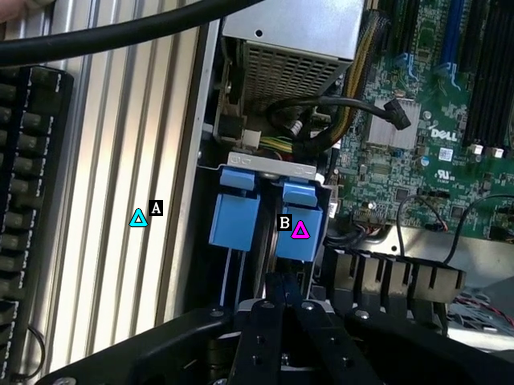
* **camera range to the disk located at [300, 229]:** 16.0 cm.
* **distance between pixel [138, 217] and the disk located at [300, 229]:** 21.0 cm.
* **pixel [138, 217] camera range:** 31.6 cm.
